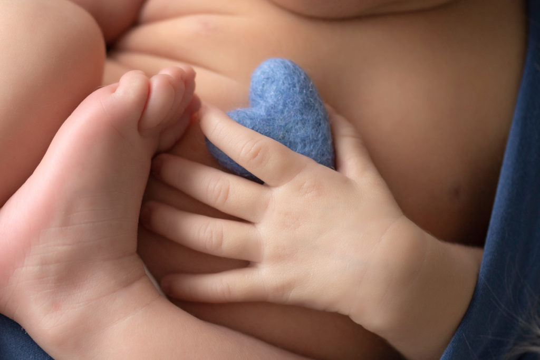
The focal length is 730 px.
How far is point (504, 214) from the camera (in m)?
0.188
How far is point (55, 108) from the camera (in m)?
0.162
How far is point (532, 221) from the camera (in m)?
0.193
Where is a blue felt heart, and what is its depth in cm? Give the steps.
Pixel: (283, 114)
Edges: (252, 74), (329, 166)
Span in the image = sqrt((329 - 252)^2 + (166 - 74)^2) = 120 px
Physical span: about 2.8 cm
Distance = focal length * physical span / span in the image = 730 * 2.8 / 120 = 17.0 cm
